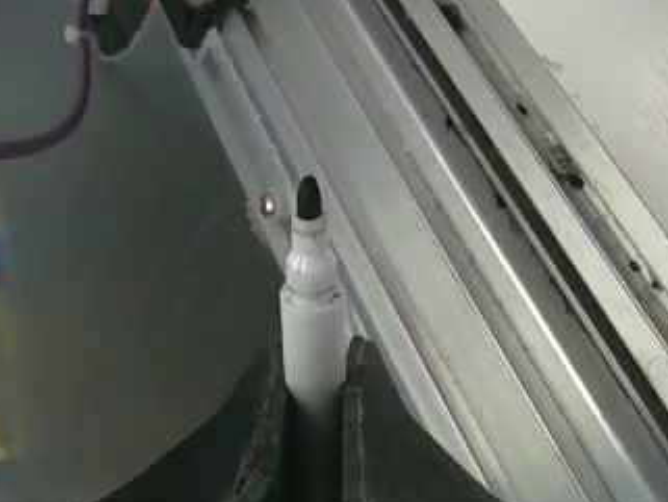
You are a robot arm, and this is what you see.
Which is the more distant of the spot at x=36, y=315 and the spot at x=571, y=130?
spot at x=36, y=315

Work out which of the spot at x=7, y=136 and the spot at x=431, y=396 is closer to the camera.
spot at x=431, y=396

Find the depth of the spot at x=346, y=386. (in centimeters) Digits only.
11.7

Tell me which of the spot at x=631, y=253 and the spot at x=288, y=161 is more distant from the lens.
spot at x=288, y=161

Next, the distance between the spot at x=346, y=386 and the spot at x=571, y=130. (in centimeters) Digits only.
12.7

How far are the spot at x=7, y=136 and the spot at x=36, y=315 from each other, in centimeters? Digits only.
12.1

